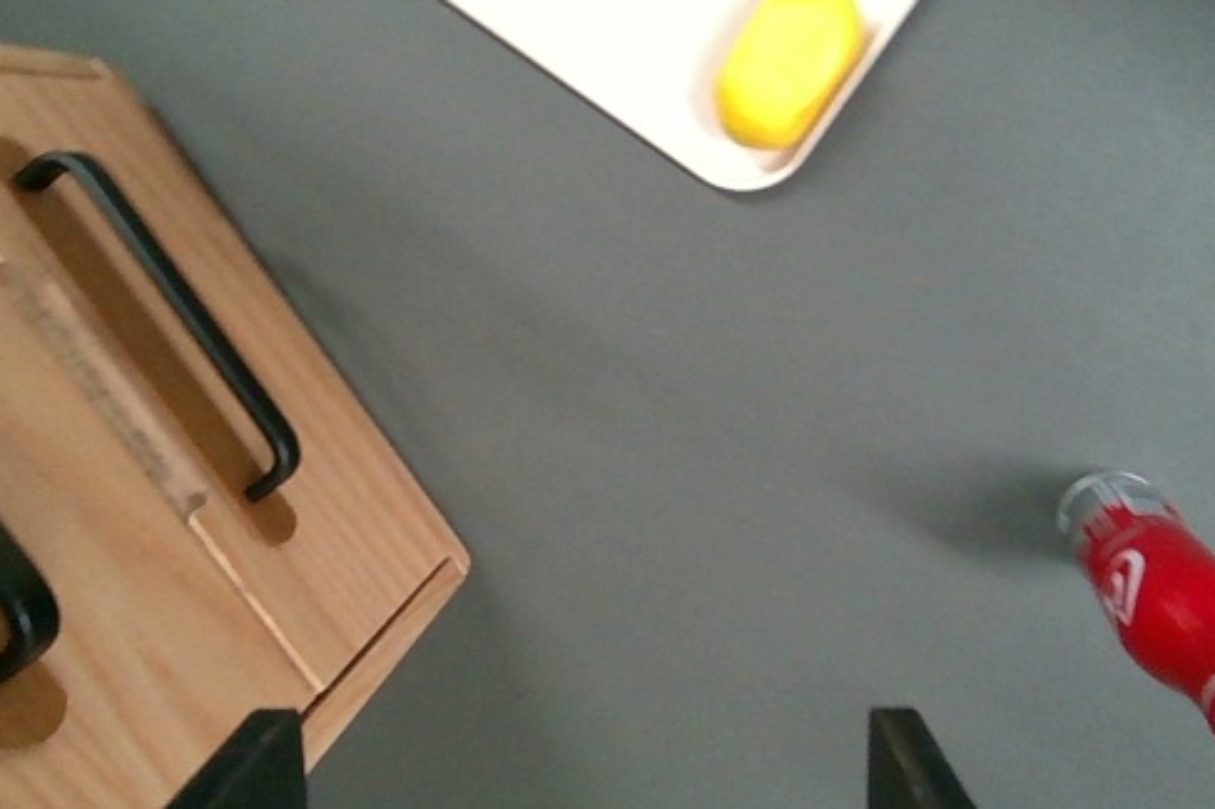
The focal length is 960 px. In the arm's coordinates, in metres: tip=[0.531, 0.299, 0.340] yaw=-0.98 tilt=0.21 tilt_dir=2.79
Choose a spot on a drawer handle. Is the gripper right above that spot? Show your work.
Drawer handle: at (53, 165)
Where the gripper would land: (735, 327)
Gap right in the image ≈ -0.274 m
Gap up in the image ≈ 0.091 m
Image right, in the arm's axes = (cos(yaw), sin(yaw)) = (cos(-0.98), sin(-0.98)) = (0.557, -0.830)
Image up, in the arm's axes = (-sin(yaw), cos(yaw)) = (0.830, 0.557)
Move = gap right × image right + gap up × image up = -0.274 × (0.557, -0.830) + 0.091 × (0.830, 0.557) = (-0.077, 0.278) m
Target = tip + move = (0.531, 0.299) + (-0.077, 0.278) = (0.454, 0.577) m
Length of the move = √((-0.077)² + 0.278²) = 0.288 m
Lined up (within 0.02 m)? 0.288 ≥ 0.02, so no
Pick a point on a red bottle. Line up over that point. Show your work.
Red bottle: at (1186, 618)
Where the gripper would land: (735, 327)
Gap right in the image ≈ 0.182 m
Gap up in the image ≈ -0.090 m
Image right, in the arm's axes = (cos(yaw), sin(yaw)) = (cos(-0.98), sin(-0.98)) = (0.557, -0.830)
Image up, in the arm's axes = (-sin(yaw), cos(yaw)) = (0.830, 0.557)
Move = gap right × image right + gap up × image up = 0.182 × (0.557, -0.830) + (-0.090) × (0.830, 0.557) = (0.027, -0.201) m
Target = tip + move = (0.531, 0.299) + (0.027, -0.201) = (0.558, 0.098) m
Length of the move = √(0.027² + (-0.201)²) = 0.203 m
Lined up already (within 0.02 m)? 0.203 ≥ 0.02, so no
